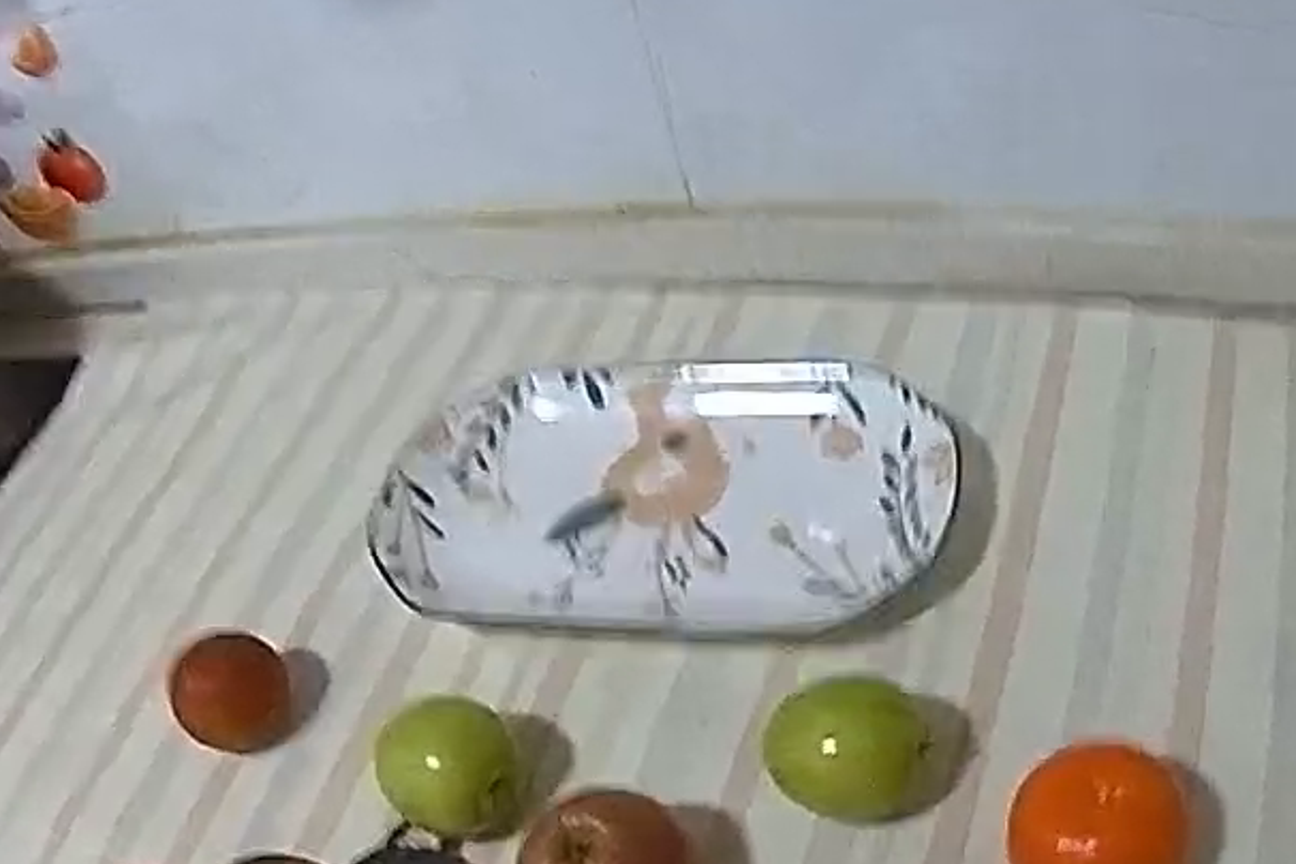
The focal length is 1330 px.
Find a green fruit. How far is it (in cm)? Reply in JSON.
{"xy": [437, 760], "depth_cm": 49.5}
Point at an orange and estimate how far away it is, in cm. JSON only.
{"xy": [1104, 818], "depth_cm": 41.9}
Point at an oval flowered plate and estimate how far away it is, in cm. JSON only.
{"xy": [711, 499], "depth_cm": 60.3}
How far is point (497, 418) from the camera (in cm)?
65.2
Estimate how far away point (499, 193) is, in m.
0.719
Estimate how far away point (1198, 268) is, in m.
0.608
